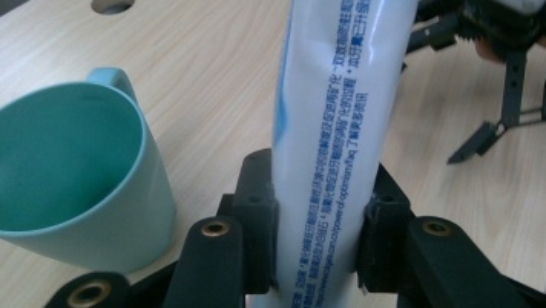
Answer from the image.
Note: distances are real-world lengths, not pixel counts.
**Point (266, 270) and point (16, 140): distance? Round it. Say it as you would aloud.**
Seventeen centimetres

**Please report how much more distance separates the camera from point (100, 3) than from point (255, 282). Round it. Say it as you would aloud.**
Thirty-two centimetres

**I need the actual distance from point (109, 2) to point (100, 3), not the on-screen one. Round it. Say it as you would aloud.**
One centimetre

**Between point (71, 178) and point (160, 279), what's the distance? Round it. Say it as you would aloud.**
Eighteen centimetres

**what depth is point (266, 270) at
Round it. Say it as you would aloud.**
Eight centimetres

